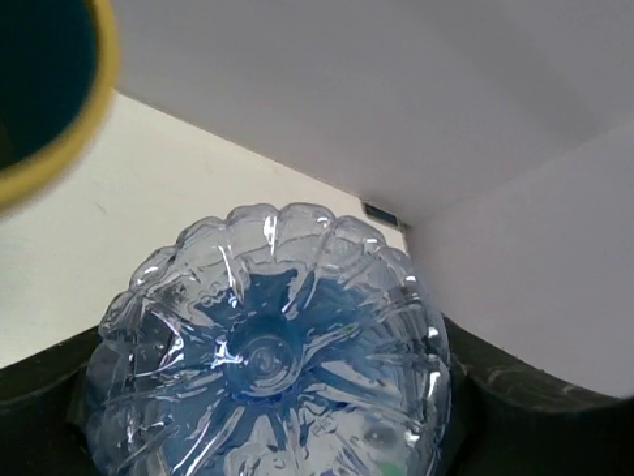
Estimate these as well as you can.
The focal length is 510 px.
<question>Tell me if the surface at (x=536, y=217) is beyond 2000 millimetres from the camera.</question>
<answer>no</answer>
<question>Check: the surface at (x=154, y=16) nearer than 300 millimetres to camera?</question>
<answer>no</answer>
<question>Need the farther of the surface at (x=73, y=25) and the surface at (x=560, y=354) from the camera.</question>
<answer>the surface at (x=560, y=354)</answer>
<question>What distance is the surface at (x=80, y=55) from the camera at?</question>
<answer>approx. 280 millimetres</answer>
<question>If you measured straight from the surface at (x=154, y=16) to the surface at (x=528, y=265) with a ruler, what would you get?</question>
<answer>approx. 692 millimetres</answer>
<question>Which of the surface at (x=528, y=265) and the surface at (x=3, y=192) is the camera farther from?</question>
<answer>the surface at (x=528, y=265)</answer>
